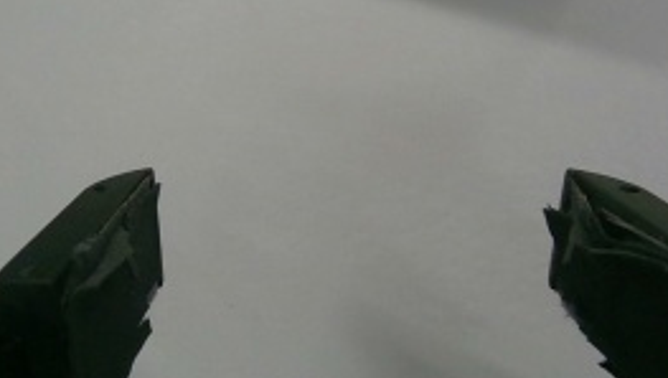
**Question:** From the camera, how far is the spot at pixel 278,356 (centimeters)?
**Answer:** Approximately 15.0 cm.

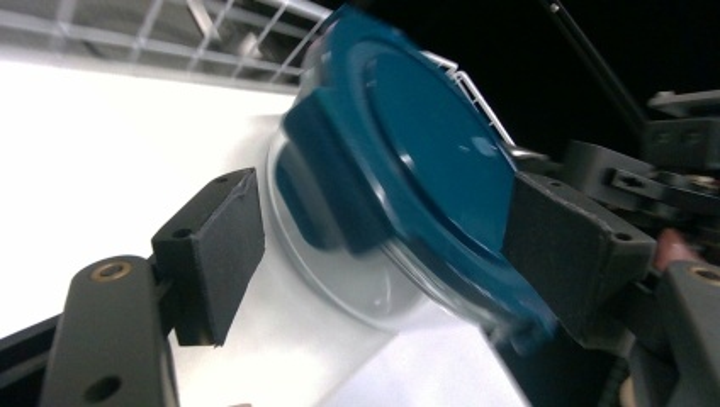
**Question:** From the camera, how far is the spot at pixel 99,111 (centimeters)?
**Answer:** Approximately 34.1 cm.

